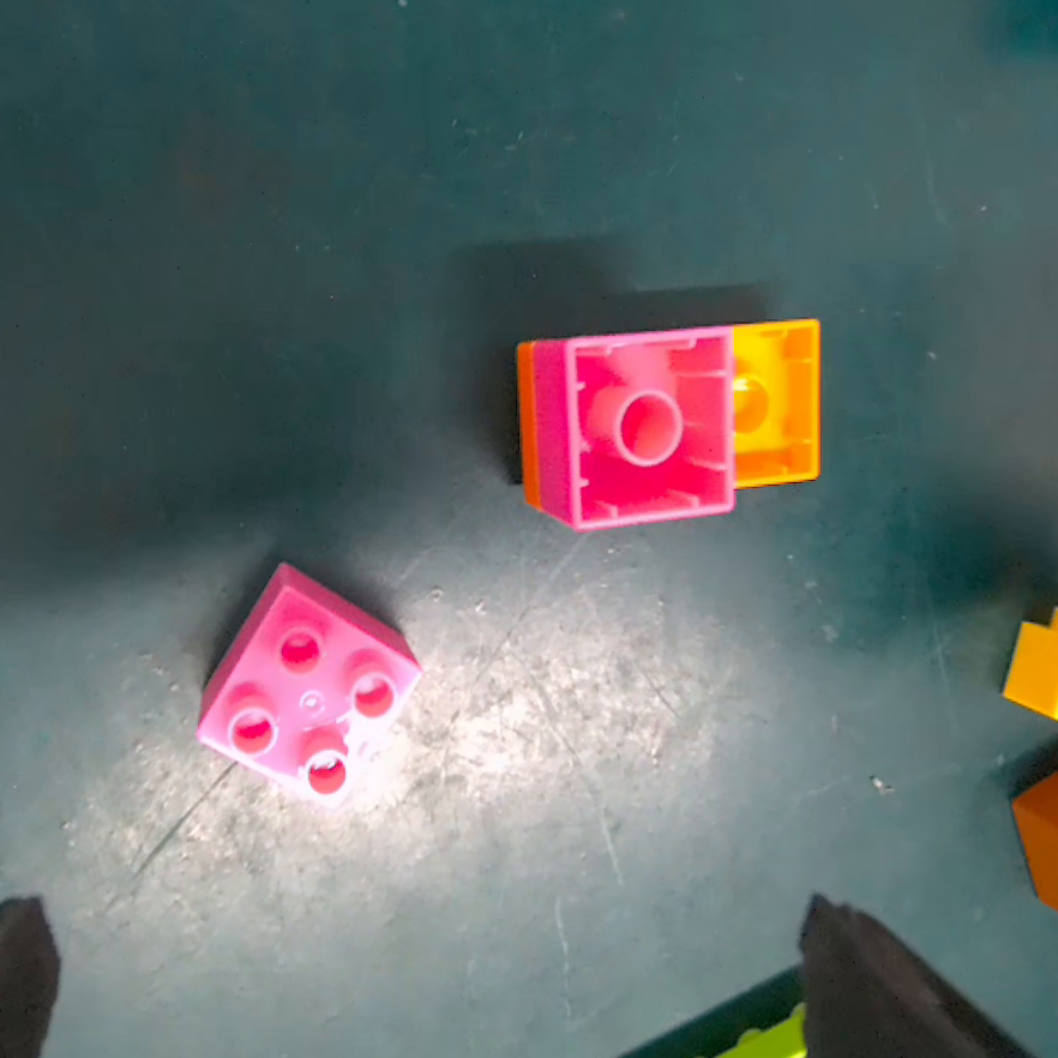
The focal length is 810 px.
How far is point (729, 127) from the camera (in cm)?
16.9
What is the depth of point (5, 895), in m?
0.16
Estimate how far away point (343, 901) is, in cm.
17.5
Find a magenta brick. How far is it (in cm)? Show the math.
Position in the image: (314, 680)
Endpoints: (259, 771), (358, 608)
Size in the image = √((358 - 259)² + (771 - 608)²) = 191 px
Actual size ≈ 3.3 cm
Depth = focal length · actual size / size in the image = 810 · 3.3 / 191 = 14.0 cm
